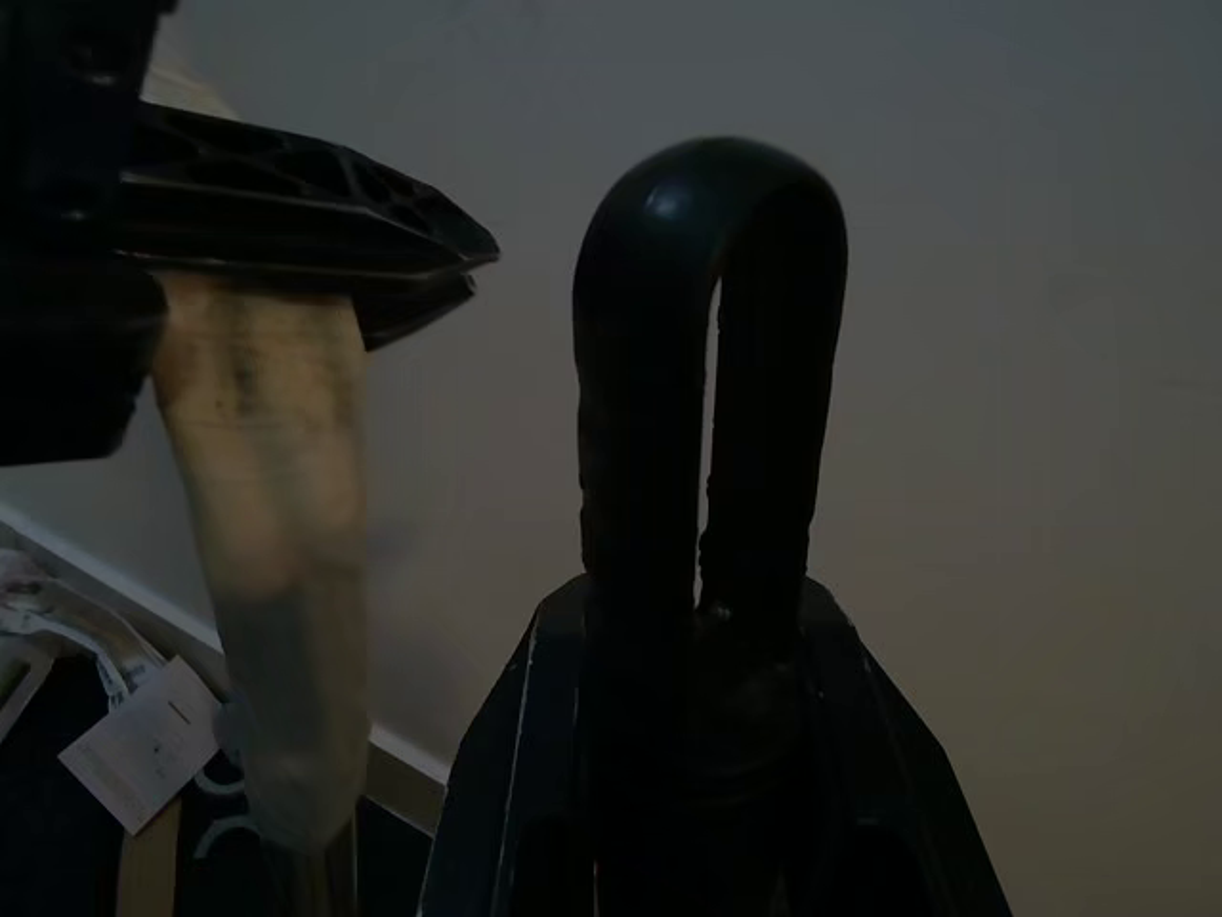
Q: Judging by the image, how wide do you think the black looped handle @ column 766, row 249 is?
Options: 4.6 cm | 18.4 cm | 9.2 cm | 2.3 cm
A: 2.3 cm
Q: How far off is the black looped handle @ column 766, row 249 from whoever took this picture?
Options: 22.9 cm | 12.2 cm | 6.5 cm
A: 6.5 cm
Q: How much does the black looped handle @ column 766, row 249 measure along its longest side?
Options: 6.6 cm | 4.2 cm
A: 4.2 cm
